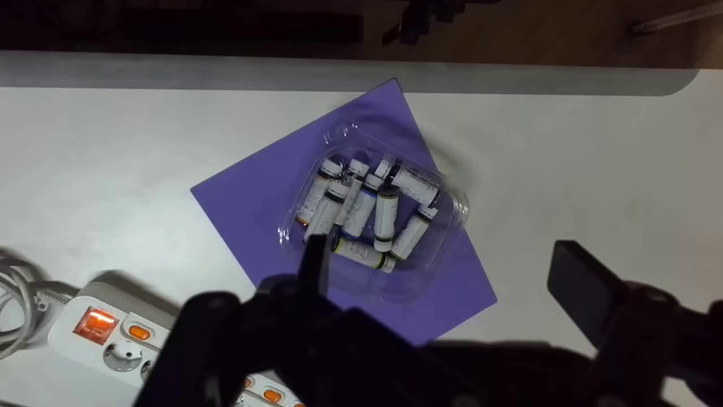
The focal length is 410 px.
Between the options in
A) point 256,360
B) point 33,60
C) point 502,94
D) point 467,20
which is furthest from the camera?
point 467,20

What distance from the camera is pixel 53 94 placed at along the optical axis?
409mm

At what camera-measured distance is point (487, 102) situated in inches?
19.53

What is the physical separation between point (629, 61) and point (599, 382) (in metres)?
1.593

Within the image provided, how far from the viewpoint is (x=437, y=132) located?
49.2 centimetres

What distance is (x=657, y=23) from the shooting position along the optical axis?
1.267m

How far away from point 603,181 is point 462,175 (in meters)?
0.202

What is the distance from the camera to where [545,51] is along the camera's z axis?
129.1cm

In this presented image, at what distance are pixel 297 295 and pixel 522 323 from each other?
0.550 metres

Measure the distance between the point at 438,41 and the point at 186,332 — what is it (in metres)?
1.265

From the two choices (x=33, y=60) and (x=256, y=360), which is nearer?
(x=256, y=360)

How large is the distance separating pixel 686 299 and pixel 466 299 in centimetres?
36.1

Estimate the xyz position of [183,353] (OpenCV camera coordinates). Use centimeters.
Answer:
(-3.9, 3.2, 8.9)

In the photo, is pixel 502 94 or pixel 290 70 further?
pixel 502 94

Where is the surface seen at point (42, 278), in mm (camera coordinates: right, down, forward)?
(-348, 79, 449)

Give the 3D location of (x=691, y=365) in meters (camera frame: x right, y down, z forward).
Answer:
(0.090, 0.044, 0.115)

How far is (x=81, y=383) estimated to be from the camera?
19.08 inches

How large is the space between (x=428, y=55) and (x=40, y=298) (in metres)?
1.094

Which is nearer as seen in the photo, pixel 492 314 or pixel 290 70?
pixel 290 70

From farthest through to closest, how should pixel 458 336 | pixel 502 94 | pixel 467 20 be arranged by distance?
1. pixel 467 20
2. pixel 458 336
3. pixel 502 94

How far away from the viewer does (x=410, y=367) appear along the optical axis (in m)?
0.078

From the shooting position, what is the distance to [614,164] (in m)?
0.549

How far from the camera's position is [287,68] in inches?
17.52
